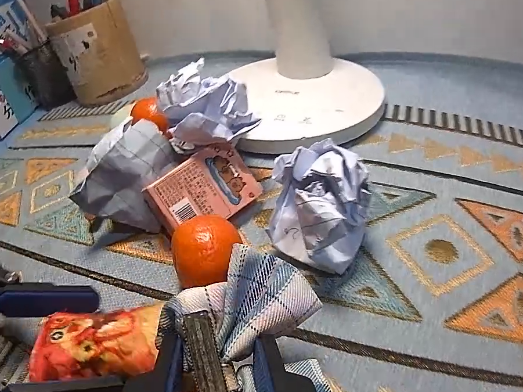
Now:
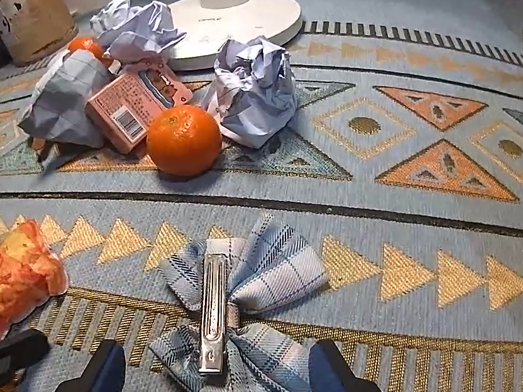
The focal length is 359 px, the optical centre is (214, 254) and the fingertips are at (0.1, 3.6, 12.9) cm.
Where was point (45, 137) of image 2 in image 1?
[97, 213]
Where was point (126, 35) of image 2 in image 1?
[194, 118]
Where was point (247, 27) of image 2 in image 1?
[327, 108]
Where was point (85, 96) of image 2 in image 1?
[143, 178]
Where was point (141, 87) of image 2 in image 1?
[206, 177]
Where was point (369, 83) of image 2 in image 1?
[451, 195]
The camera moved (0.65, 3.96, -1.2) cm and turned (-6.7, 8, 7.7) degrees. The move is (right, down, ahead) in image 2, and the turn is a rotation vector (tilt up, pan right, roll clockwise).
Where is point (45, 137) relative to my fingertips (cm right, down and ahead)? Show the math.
Same point in image 1: (97, 213)
Lens distortion: too large to triangulate
Estimated depth ≈ 20.6 cm
Right of the camera ≈ -11.0 cm
Down from the camera ≈ -7.6 cm
From the fingertips = (right, down, depth) − fingertips = (-11.0, -7.6, 20.6) − (0.1, 3.6, 12.9) = (-11.1, -11.2, 7.7) cm
If I closed now, would that point be between the fingertips? no
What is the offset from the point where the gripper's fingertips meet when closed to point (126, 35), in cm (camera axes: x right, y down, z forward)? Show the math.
Same point in image 1: (194, 118)
Lens distortion: too large to triangulate
Estimated depth ≈ 17.5 cm
Right of the camera ≈ -5.1 cm
Down from the camera ≈ -12.6 cm
From the fingertips = (right, down, depth) − fingertips = (-5.1, -12.6, 17.5) − (0.1, 3.6, 12.9) = (-5.2, -16.2, 4.6) cm
If I closed now, would that point be between the fingertips? no
